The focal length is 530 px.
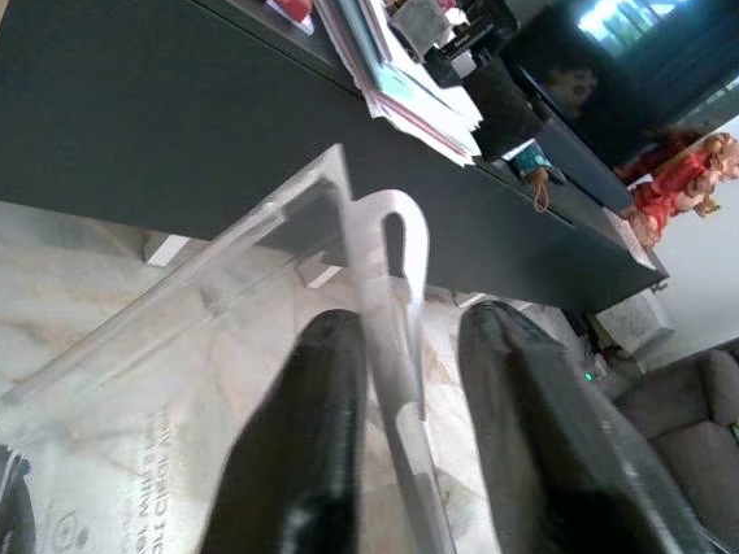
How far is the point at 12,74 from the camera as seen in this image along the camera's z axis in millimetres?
440

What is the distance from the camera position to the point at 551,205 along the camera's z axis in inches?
42.21

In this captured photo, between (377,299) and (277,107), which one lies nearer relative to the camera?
(377,299)

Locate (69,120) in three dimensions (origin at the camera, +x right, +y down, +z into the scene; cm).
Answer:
(-28.4, -14.9, 49.8)

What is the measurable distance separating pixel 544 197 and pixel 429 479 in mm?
1007

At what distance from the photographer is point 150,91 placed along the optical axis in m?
0.501

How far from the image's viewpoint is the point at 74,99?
1.574 feet

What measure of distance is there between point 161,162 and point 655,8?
1068mm

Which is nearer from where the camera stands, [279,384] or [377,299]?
[279,384]

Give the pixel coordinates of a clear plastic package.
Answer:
[173,405]

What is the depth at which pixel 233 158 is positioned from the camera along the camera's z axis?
62.6 cm

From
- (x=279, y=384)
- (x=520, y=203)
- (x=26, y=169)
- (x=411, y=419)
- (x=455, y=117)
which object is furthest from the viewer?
(x=520, y=203)

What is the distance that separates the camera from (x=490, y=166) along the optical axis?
867mm

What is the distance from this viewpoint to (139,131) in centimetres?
54.2

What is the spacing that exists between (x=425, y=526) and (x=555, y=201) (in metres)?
1.067

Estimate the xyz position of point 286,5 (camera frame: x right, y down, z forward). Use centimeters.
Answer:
(-8.1, -26.5, 51.5)

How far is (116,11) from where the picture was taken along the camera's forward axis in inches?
16.64

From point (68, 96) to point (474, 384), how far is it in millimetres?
516
